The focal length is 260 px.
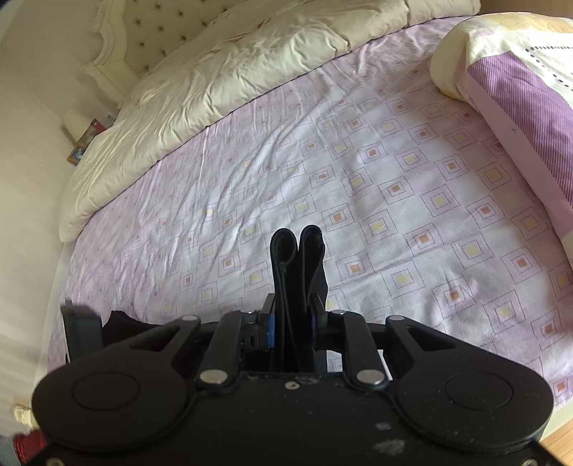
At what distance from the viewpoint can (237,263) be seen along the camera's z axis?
15.51 inches

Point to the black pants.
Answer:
(299, 272)

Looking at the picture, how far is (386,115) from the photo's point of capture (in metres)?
0.416

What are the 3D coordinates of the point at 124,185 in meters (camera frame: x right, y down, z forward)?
(-0.547, -0.142, 0.717)

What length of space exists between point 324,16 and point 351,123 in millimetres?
495

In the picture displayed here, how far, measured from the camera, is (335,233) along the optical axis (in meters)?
0.349

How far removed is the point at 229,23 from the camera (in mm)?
1131

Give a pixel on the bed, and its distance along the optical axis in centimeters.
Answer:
[358,172], 38.1 centimeters

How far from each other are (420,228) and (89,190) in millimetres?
969

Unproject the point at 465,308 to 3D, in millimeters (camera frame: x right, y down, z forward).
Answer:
(177, 81, 223)

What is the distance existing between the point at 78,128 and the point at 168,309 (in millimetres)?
1979

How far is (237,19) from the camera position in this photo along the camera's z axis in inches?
43.93

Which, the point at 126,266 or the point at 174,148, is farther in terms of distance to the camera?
the point at 174,148

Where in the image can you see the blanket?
[233, 79]

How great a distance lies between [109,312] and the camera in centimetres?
45.8

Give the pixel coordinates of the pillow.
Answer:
(501, 72)

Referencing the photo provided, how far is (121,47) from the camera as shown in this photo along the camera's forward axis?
4.267 ft

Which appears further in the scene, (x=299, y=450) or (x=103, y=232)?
(x=103, y=232)

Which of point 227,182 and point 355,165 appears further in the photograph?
point 227,182

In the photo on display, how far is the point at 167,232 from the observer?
0.490m

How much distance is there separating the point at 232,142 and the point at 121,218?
0.401 metres
